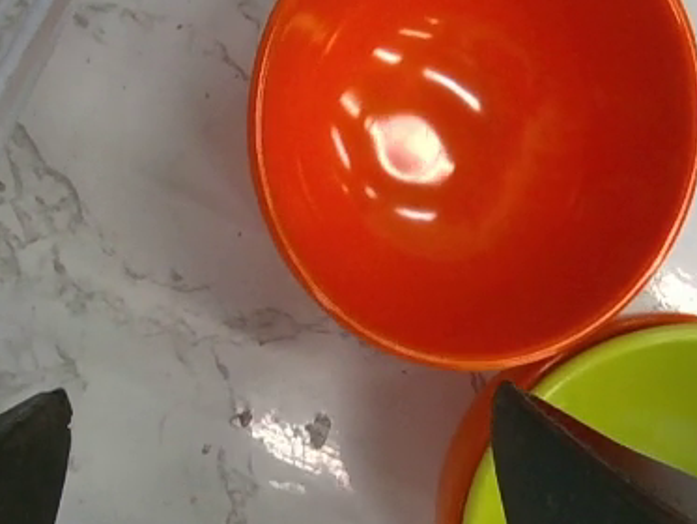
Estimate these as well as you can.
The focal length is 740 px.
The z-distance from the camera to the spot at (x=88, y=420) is 20.7 centimeters.
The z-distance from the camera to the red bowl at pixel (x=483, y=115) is 20.9 centimeters.
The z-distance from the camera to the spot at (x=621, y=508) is 9.1 centimeters.
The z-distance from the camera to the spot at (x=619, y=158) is 19.9 centimeters.
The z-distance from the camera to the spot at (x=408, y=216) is 20.4 centimeters.
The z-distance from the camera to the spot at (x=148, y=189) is 20.7 centimeters.
